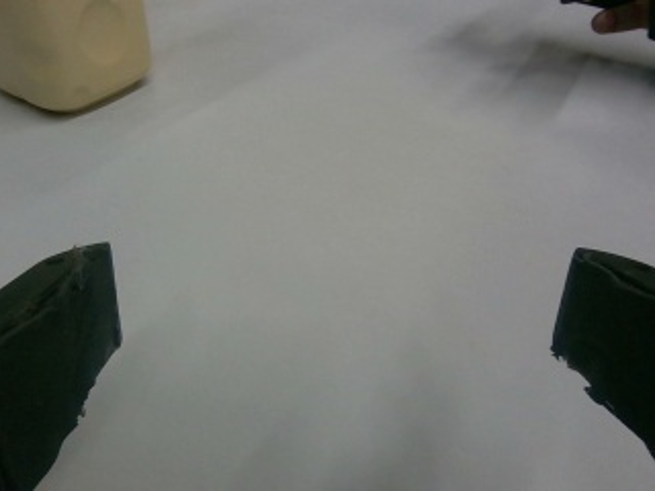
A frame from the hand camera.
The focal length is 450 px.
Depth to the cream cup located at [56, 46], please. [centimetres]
Around 21.8 cm.
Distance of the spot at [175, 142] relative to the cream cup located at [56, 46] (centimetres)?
Straight line: 7.5 cm.
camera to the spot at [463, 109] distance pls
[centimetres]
It's 30.5 cm away.
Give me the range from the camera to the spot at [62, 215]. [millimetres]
Maybe 193 mm.
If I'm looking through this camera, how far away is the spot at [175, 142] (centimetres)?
Roughly 24.2 cm from the viewpoint.
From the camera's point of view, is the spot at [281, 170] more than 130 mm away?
Yes.
